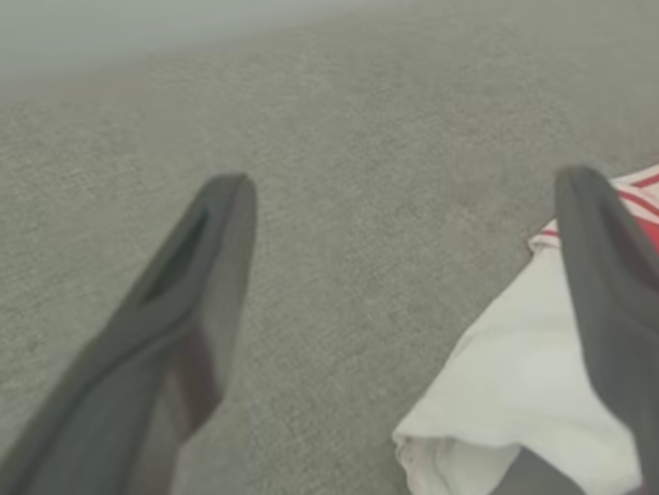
[request] Does the spot at pixel (647, 286) appear closer to the camera than the spot at pixel (282, 171) in this picture? Reply YES or NO.
[reply] YES
[request] Depth estimate for the spot at pixel (484, 155), please. Answer in millimetres. A rough figure will do.
[reply] Along the camera's viewing axis, the spot at pixel (484, 155) is 359 millimetres out.
[request] Taking depth into account, what's the distance between the spot at pixel (320, 53) and the spot at pixel (484, 155) (millimetres)? A rough figure will do.
[reply] The distance of the spot at pixel (320, 53) from the spot at pixel (484, 155) is about 125 millimetres.
[request] What's nearer the camera in this picture, the spot at pixel (320, 53) or the spot at pixel (177, 349)?
[reply] Of the spot at pixel (320, 53) and the spot at pixel (177, 349), nearest the camera position is the spot at pixel (177, 349).
[request] Give me the depth of the spot at pixel (179, 290). Answer in millimetres. A rough figure will do.
[reply] In camera coordinates, the spot at pixel (179, 290) has a depth of 86 millimetres.
[request] Distance of the spot at pixel (177, 349) relative to the spot at pixel (647, 286) (millimetres)? A rough figure will do.
[reply] The segment joining the spot at pixel (647, 286) and the spot at pixel (177, 349) has a length of 49 millimetres.
[request] Is the camera more than 600 millimetres away from the spot at pixel (541, 83)? Reply YES or NO.
[reply] NO
